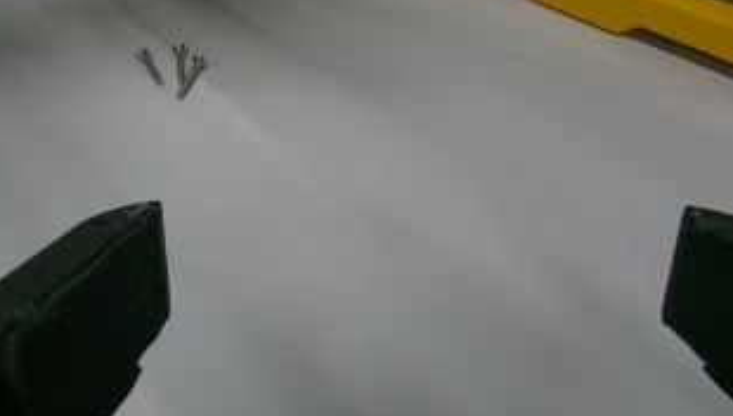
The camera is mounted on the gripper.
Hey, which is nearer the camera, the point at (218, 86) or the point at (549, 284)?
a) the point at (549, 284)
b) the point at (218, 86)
a)
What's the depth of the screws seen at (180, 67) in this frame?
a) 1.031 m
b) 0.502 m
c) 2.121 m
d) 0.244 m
d)
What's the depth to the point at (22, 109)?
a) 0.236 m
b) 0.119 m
a)
